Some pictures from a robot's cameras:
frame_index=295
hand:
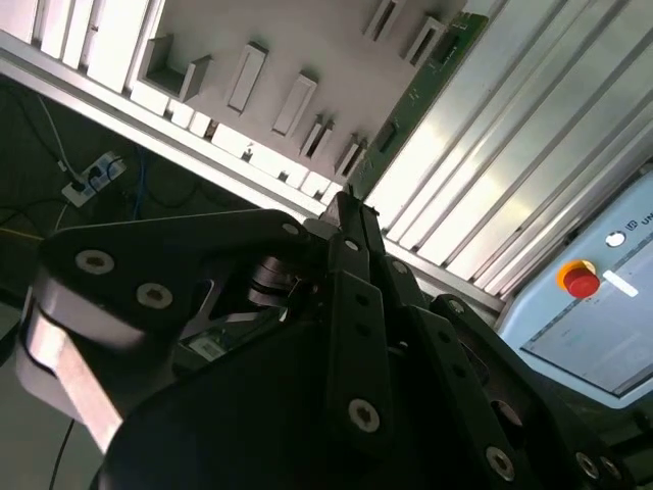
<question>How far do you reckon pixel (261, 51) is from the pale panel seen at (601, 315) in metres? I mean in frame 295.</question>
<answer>roughly 0.436 metres</answer>
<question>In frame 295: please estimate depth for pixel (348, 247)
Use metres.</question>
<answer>roughly 0.125 metres</answer>
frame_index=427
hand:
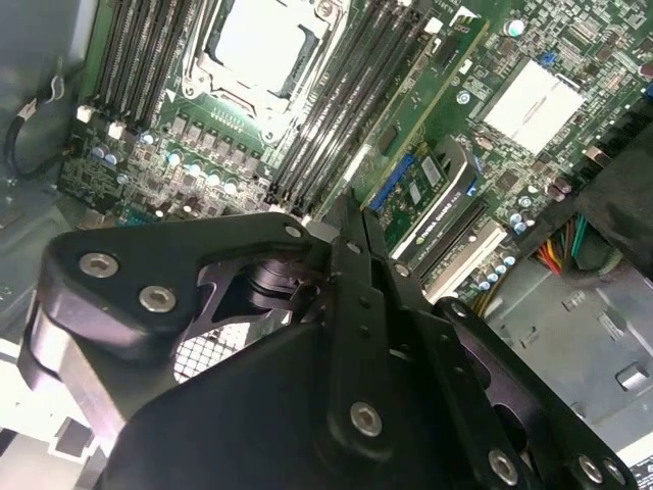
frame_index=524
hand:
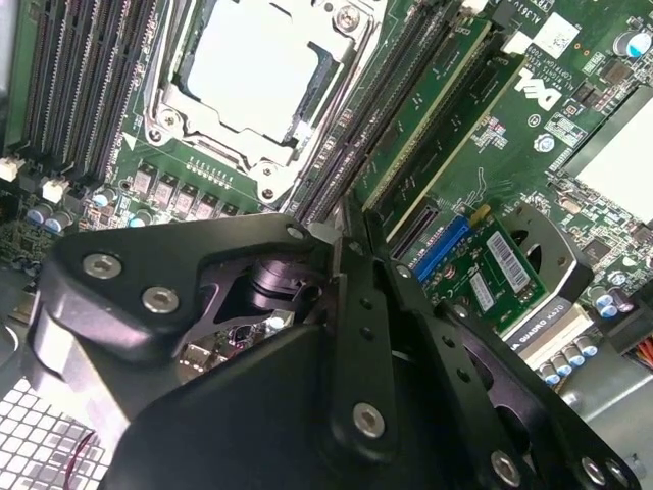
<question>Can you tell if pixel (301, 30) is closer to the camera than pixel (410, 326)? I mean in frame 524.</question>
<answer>nope</answer>
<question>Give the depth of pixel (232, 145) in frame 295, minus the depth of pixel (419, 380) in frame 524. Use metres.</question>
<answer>0.295 metres</answer>
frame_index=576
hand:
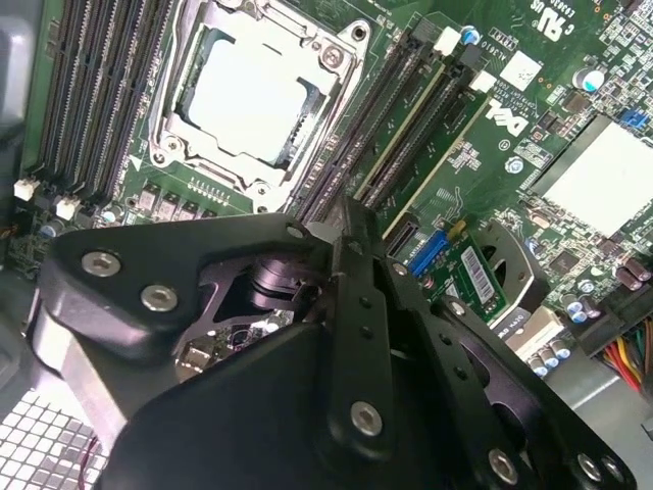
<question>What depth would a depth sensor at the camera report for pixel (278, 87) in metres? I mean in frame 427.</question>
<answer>roughly 0.243 metres</answer>
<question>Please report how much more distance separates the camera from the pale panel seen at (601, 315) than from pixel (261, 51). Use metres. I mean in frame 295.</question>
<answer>roughly 0.111 metres</answer>
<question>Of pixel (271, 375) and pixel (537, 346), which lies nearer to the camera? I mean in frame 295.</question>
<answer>pixel (271, 375)</answer>
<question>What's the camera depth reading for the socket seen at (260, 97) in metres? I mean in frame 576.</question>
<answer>roughly 0.173 metres</answer>
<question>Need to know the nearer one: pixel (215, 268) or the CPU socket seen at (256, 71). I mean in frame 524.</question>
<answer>pixel (215, 268)</answer>
